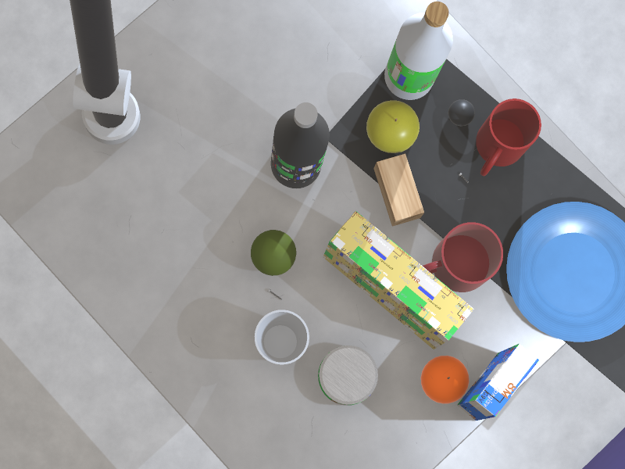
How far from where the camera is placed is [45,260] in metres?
2.066

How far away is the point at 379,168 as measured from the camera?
2.064 meters

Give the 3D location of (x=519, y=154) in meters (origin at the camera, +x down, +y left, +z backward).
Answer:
(-0.117, -0.302, -2.055)

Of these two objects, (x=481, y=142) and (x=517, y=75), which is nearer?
(x=481, y=142)

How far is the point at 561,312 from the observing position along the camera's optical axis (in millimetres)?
2086

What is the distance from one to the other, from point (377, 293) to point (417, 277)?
9.3 cm

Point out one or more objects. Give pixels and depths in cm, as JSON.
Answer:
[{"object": "mug", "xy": [510, 130], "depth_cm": 212.9}, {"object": "plate", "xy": [570, 271], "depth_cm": 209.8}]

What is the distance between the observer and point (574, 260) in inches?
82.73

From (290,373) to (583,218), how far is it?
494mm

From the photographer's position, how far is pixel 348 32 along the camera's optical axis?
2.147 metres

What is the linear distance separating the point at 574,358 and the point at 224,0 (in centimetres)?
124.1

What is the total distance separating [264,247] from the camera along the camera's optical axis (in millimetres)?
2022

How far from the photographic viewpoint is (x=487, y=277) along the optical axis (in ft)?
6.760

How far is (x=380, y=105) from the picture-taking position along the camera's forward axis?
207.0 cm

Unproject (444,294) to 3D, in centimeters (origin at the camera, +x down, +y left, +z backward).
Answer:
(8.2, -18.1, -193.9)

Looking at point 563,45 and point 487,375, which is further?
point 563,45

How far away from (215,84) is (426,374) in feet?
1.758

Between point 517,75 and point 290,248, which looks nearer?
point 290,248
